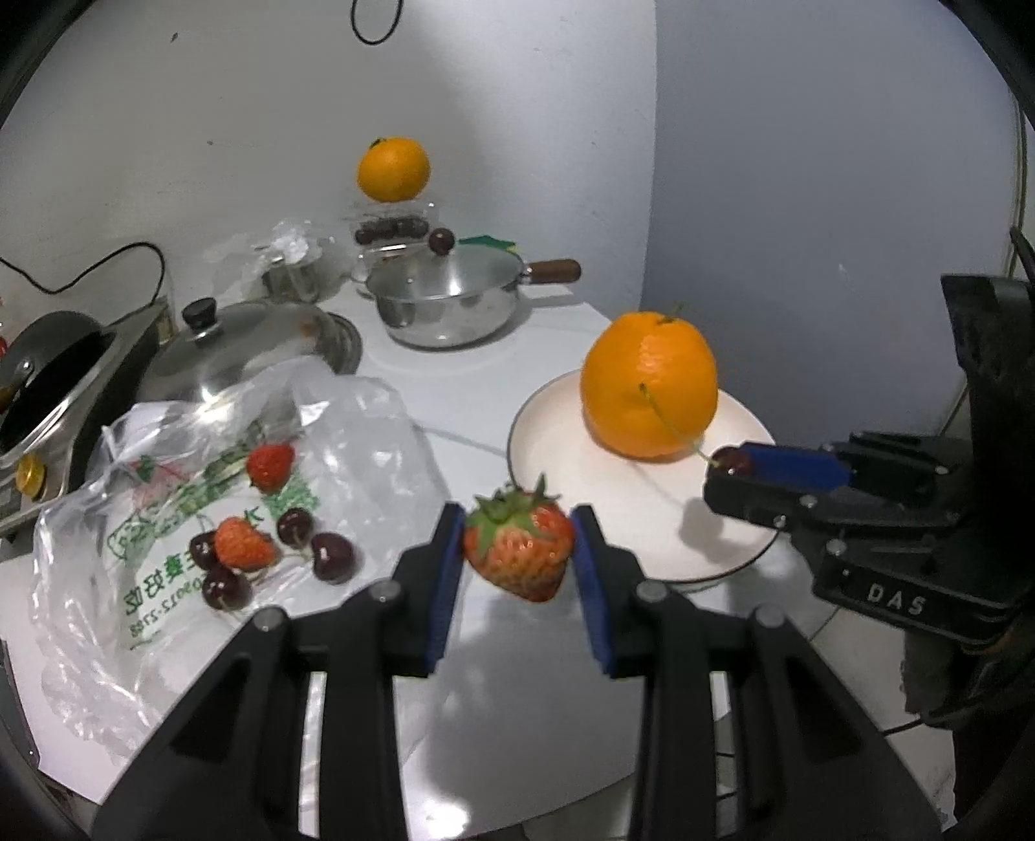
In a camera coordinate system whose z axis points into the scene, would the strawberry at column 519, row 552 sit at a lower z than the orange at column 648, row 385? Answer: yes
A robot reported the orange at column 648, row 385 as the less distant object compared with the strawberry at column 519, row 552. Was that report accurate? Answer: no
Which of the strawberry at column 519, row 552 or the orange at column 648, row 385 would throw a shadow covering more area if both stood equally far from a single light? Answer: the orange
If a label said the strawberry at column 519, row 552 is shorter than the orange at column 648, row 385, would the label be inaccurate? Answer: no
